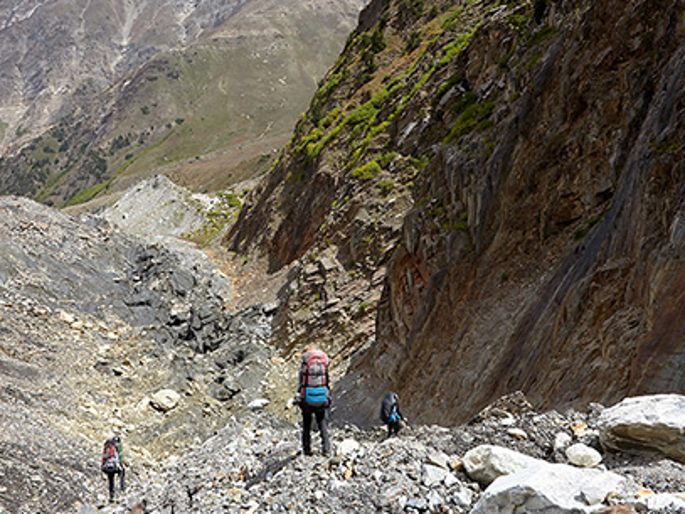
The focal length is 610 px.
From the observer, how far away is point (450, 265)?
59.3 ft

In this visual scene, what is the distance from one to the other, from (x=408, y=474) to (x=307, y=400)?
5.84 ft

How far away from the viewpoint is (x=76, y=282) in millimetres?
32956

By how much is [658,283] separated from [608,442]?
11.6 feet

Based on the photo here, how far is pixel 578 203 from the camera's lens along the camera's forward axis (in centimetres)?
1504

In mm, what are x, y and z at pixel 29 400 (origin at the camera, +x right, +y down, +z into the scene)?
(-10574, 4842, 19218)

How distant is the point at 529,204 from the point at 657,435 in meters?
9.99

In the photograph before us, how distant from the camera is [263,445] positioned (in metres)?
10.6

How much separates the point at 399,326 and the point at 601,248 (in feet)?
30.0

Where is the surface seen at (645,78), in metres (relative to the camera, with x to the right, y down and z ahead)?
(6.49, -3.86, 14.23)

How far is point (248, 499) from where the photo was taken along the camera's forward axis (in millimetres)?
7963

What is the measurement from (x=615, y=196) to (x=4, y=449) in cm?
1577

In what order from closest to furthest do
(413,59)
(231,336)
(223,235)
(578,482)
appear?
(578,482), (231,336), (413,59), (223,235)

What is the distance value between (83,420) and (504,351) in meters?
14.0

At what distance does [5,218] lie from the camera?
119 feet

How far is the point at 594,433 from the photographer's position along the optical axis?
25.2 feet

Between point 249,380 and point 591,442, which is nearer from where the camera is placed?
point 591,442

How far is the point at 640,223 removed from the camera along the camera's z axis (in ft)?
36.7

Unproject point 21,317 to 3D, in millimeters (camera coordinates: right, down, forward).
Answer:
(-14796, 2789, 26226)

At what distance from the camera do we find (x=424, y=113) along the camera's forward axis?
1115 inches

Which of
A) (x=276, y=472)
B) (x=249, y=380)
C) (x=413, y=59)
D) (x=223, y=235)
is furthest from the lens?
(x=223, y=235)

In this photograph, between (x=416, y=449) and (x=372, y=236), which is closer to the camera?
(x=416, y=449)

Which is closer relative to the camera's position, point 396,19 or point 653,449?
point 653,449
